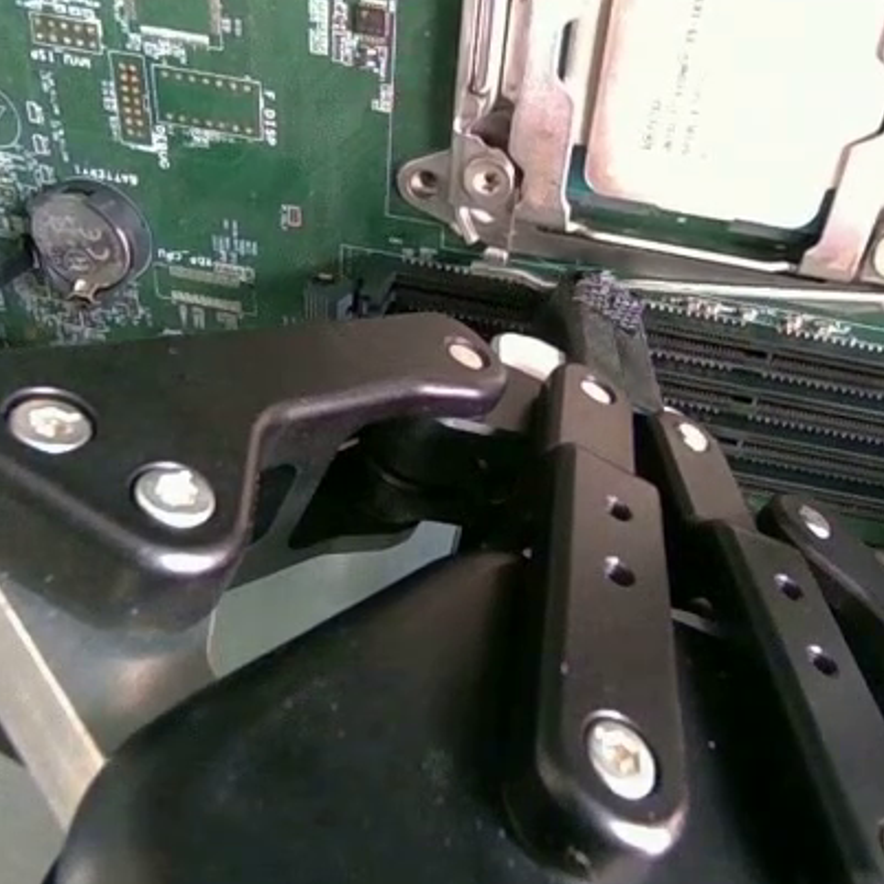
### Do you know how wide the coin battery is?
2.3 cm.

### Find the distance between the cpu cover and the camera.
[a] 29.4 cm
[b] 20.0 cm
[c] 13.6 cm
c

